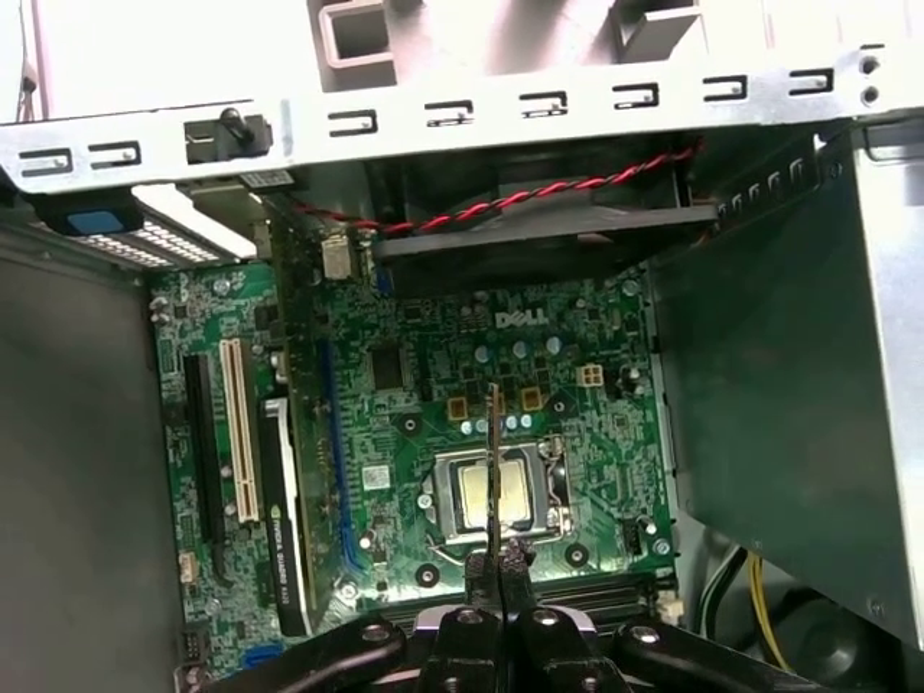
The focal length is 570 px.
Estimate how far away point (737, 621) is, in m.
0.296
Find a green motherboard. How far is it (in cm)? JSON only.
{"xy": [377, 378], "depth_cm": 28.3}
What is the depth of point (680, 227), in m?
0.153
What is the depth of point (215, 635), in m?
0.275
